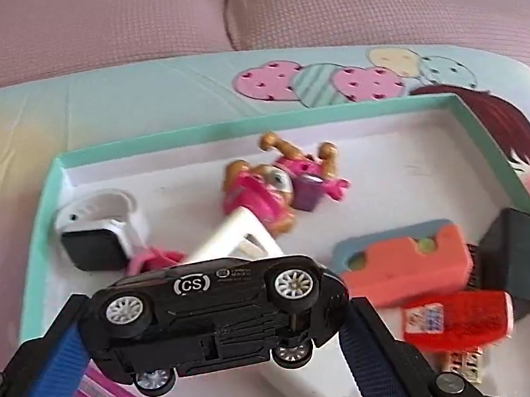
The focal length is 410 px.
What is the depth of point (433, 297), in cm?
16.6
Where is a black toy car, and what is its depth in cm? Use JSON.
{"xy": [150, 329], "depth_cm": 9.7}
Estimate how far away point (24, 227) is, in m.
0.26
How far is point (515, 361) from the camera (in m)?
0.16
